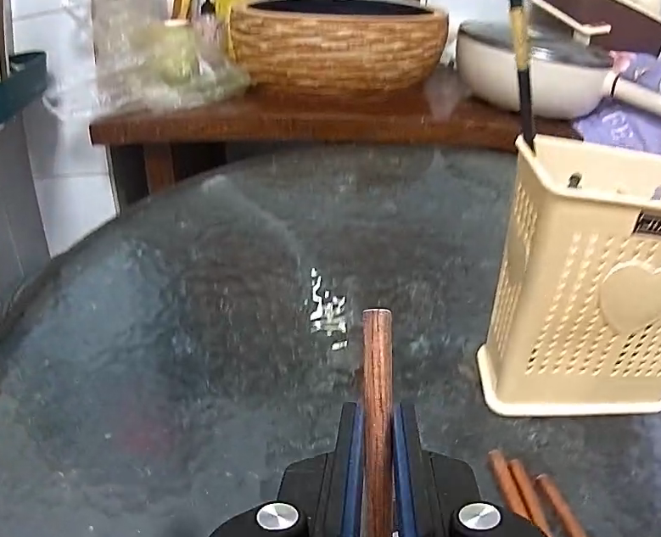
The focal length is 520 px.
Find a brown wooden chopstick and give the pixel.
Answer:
[378, 476]

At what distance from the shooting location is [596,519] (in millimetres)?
236

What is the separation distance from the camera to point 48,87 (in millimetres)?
709

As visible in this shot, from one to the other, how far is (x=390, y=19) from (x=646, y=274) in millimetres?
622

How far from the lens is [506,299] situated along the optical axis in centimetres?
29.1

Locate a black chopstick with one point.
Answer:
(523, 69)

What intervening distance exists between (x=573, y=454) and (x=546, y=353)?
68mm

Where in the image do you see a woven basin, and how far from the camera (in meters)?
(340, 43), 0.717 meters

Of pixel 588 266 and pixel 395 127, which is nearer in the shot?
pixel 588 266

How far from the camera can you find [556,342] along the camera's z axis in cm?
26.7

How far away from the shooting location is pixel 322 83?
2.527 ft

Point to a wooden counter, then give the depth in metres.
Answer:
[315, 120], 0.750 metres

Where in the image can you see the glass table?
[179,306]

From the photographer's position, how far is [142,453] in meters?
0.28

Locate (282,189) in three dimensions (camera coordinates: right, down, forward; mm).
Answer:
(-52, -84, 548)

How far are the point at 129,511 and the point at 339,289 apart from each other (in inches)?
9.10

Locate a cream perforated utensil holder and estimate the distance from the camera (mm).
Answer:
[612, 298], 242 mm

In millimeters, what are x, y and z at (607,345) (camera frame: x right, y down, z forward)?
(159, 44, 268)

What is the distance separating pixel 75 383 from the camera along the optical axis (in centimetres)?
31.6

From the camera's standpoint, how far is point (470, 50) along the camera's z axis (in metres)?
0.78

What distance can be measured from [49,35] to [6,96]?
19.0 cm

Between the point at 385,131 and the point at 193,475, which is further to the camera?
the point at 385,131

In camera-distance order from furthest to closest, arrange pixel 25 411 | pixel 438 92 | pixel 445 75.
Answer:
pixel 445 75 > pixel 438 92 > pixel 25 411
